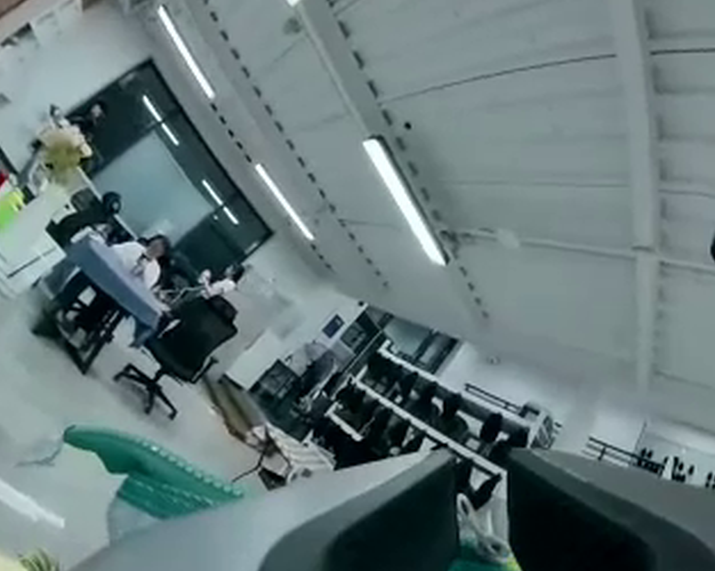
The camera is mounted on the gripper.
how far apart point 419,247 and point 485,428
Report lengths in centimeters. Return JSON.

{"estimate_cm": 205}

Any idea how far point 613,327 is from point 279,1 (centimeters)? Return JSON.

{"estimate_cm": 390}

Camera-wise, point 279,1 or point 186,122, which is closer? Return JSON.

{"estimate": "point 279,1"}

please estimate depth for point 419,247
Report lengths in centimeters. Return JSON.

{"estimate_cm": 378}

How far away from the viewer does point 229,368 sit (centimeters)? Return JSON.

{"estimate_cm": 551}

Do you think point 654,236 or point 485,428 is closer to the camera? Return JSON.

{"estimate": "point 654,236"}

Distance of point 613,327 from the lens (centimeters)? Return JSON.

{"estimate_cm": 232}

